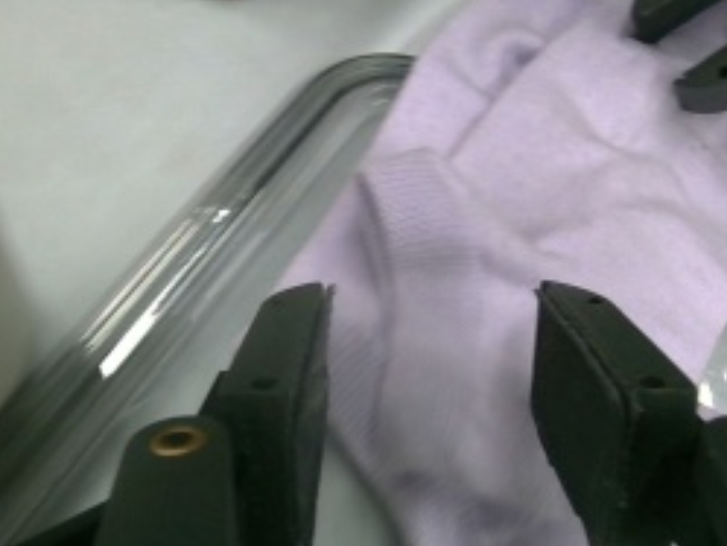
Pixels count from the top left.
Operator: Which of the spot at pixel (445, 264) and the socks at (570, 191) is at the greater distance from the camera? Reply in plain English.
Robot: Comparing the socks at (570, 191) and the spot at pixel (445, 264), the more distant object is the socks at (570, 191).
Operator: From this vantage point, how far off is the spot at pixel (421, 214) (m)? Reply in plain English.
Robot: The range from the camera to the spot at pixel (421, 214) is 0.116 m.
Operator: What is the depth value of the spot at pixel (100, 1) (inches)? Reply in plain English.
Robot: Looking through the camera, the spot at pixel (100, 1) is about 6.1 in away.
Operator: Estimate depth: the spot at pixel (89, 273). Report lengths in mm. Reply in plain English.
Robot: The depth of the spot at pixel (89, 273) is 130 mm.
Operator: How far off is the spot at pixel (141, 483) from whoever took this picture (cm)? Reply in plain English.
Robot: The spot at pixel (141, 483) lies at roughly 6.1 cm from the camera.
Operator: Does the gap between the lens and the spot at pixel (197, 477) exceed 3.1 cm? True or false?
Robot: true
